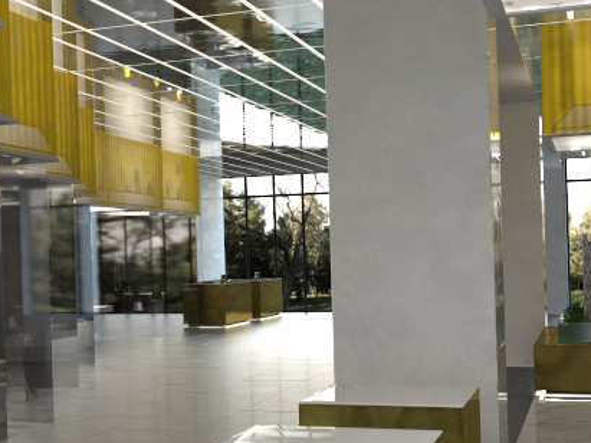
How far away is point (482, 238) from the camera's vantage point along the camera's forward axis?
43.5 ft

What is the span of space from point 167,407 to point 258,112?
12493 mm

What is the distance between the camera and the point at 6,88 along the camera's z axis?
12.7 m

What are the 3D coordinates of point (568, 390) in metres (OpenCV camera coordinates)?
(4.18, 2.71, 21.09)

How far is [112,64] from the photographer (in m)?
21.9

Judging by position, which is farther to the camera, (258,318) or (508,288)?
(258,318)

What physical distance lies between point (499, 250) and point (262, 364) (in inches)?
555

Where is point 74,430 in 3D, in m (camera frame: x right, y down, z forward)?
(-3.05, 2.93, 16.92)

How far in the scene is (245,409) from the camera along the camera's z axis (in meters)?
19.5

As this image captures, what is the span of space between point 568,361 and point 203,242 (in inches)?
1228

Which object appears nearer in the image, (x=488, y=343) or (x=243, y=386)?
(x=488, y=343)

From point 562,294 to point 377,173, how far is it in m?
36.3

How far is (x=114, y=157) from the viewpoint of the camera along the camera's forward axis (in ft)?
111

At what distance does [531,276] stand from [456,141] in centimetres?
1387

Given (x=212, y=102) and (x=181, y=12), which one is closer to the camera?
(x=181, y=12)

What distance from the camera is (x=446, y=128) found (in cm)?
1335

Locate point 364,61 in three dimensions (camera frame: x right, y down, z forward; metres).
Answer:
(0.67, -1.68, 13.54)

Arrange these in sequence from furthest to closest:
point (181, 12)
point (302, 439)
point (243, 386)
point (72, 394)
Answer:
point (243, 386), point (72, 394), point (181, 12), point (302, 439)

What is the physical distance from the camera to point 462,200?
13.3m

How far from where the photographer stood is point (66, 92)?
2248cm

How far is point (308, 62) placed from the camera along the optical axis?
2326 cm

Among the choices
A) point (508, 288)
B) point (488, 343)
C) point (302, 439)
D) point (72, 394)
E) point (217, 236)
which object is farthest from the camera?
point (217, 236)

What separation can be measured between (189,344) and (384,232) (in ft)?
70.9
